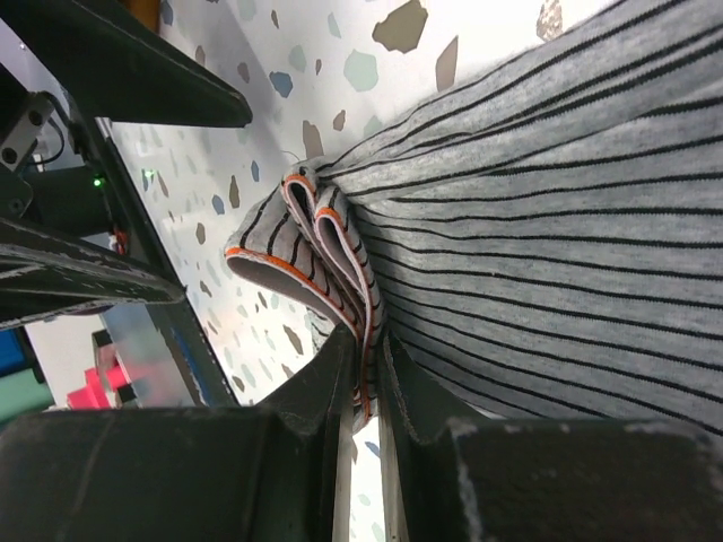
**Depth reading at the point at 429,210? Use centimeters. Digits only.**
12.3

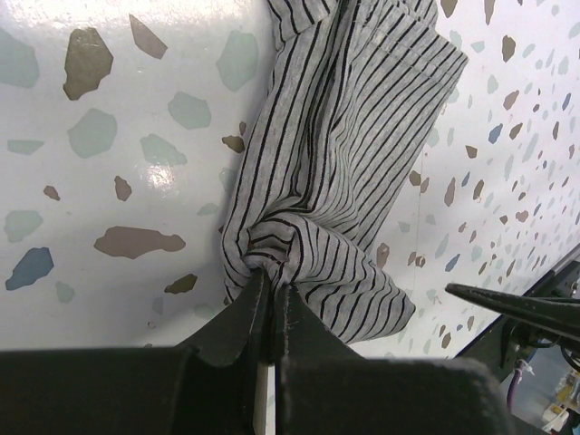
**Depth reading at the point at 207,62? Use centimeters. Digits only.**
12.2

